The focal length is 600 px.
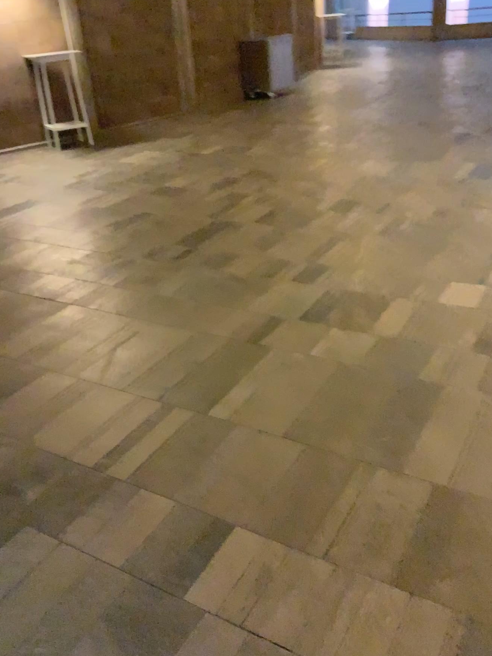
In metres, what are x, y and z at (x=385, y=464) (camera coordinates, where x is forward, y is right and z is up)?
(2.13, 0.49, -0.48)

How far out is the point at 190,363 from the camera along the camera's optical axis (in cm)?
286

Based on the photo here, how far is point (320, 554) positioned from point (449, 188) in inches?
145

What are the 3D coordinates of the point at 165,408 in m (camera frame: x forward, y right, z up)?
(2.54, -0.34, -0.34)

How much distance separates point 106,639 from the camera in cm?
161

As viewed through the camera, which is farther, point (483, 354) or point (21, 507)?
point (483, 354)

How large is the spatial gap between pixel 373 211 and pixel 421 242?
0.66 m

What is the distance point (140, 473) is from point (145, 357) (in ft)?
2.78

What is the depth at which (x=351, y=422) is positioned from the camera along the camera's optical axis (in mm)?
2358

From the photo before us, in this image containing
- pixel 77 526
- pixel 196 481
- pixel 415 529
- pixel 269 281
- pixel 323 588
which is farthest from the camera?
pixel 269 281

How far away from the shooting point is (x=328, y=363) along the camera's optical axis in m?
2.77

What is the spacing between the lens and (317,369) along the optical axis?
108 inches

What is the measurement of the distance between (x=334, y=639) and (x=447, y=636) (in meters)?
0.28

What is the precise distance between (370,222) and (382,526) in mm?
2857

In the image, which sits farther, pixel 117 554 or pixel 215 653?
pixel 117 554

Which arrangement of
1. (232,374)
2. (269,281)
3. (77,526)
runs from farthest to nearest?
1. (269,281)
2. (232,374)
3. (77,526)

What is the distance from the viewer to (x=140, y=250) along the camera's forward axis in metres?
4.30

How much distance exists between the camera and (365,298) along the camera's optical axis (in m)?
3.33

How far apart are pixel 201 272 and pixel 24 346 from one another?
3.91 feet

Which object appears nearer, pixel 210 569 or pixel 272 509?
pixel 210 569

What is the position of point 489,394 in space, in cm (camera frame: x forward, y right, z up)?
(246, 100, -27)

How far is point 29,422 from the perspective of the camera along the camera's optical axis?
254 cm

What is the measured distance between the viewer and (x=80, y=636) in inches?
64.3
